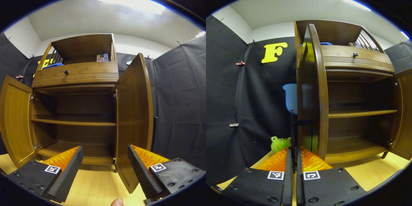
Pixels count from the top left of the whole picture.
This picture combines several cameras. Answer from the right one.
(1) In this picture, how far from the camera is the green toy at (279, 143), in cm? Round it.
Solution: Roughly 48 cm.
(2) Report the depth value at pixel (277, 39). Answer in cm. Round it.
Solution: Roughly 89 cm.
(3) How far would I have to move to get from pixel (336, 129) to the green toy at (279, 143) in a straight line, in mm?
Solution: Roughly 504 mm.
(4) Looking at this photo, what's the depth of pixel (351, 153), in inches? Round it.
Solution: Roughly 18 in.
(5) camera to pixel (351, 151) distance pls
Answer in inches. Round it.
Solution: Roughly 19 in.
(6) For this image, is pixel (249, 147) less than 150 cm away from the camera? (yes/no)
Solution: Yes.
